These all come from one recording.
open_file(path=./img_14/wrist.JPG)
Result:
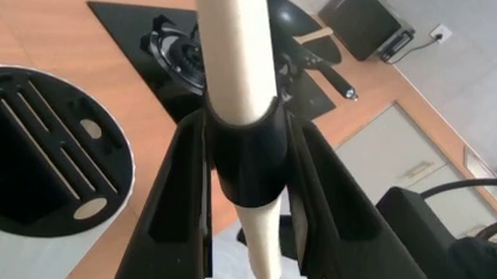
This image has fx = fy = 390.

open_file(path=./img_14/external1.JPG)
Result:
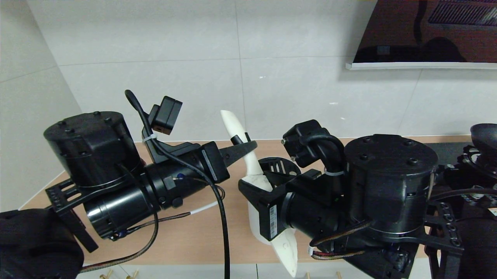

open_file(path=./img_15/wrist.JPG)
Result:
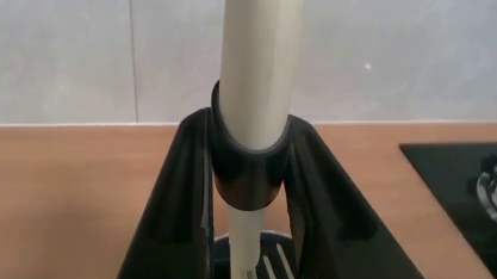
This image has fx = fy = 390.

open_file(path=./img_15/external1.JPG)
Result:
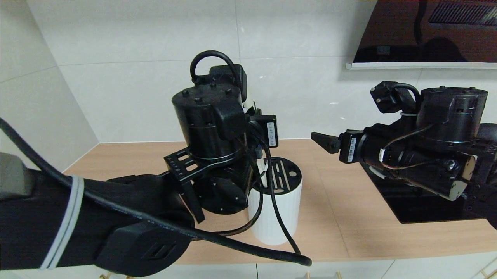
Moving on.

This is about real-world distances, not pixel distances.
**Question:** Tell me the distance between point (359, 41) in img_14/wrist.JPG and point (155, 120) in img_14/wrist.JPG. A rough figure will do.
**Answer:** 119 cm

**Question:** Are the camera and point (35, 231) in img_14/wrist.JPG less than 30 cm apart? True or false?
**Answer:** True

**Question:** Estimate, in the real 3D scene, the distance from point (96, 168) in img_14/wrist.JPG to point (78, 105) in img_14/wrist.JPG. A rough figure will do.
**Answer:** 6 cm

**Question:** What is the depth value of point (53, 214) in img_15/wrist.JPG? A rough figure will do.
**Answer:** 52 cm

